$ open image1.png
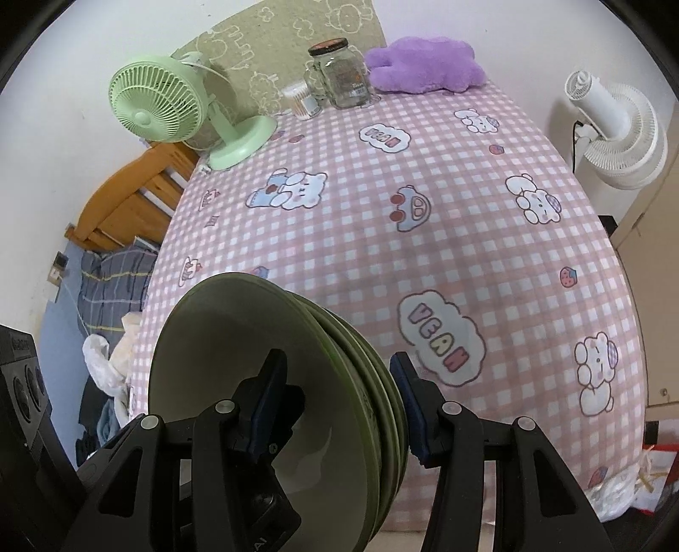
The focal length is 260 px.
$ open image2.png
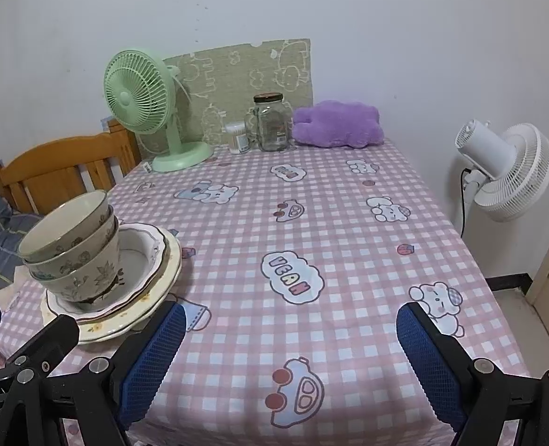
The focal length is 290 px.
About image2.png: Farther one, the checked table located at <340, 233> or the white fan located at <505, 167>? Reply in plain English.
The white fan is deeper.
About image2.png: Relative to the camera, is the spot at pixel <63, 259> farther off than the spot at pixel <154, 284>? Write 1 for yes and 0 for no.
0
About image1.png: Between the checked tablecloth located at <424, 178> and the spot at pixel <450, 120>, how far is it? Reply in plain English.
Just about 0.150 m.
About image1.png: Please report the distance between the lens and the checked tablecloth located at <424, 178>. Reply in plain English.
The depth is 0.287 m.
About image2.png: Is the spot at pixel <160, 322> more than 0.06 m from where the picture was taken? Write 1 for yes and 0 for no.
1
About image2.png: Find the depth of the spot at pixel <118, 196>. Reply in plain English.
It's 0.599 m away.
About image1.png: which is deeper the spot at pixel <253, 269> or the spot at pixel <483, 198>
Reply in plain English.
The spot at pixel <253, 269>, it's more distant.
